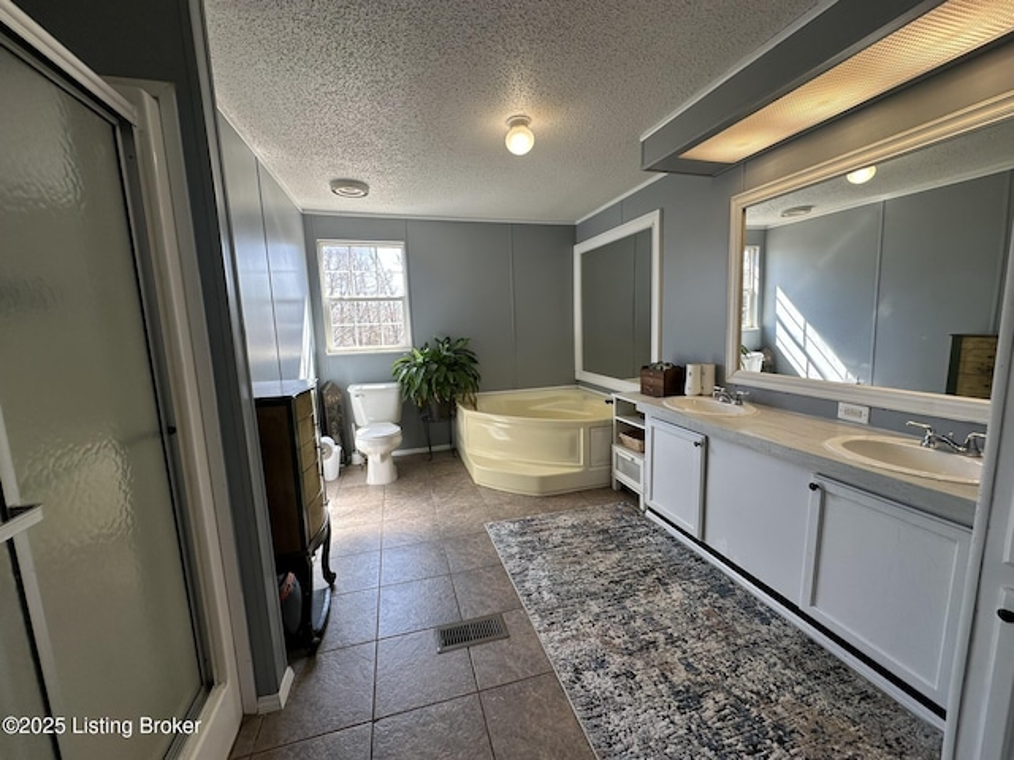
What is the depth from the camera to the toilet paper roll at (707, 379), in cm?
273.0
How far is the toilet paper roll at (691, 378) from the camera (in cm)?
274.0
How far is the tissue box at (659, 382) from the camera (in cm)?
287.5
